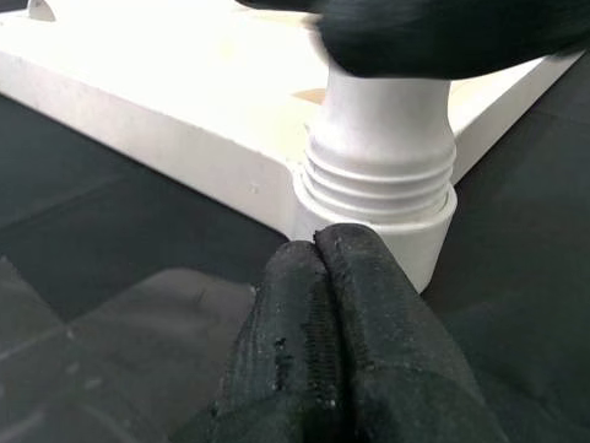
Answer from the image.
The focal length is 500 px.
I want to know how far the point at (99,354) is from the camera. Measure in m. Number only. 0.141
What's the z-distance of the socket at pixel (378,217) from the camera? Measure in m. Number only. 0.139
Distance of the point at (22,311) from the lens? Measure in m. Number only. 0.153
Distance of the point at (544,266) from camera < 0.15 meters? No
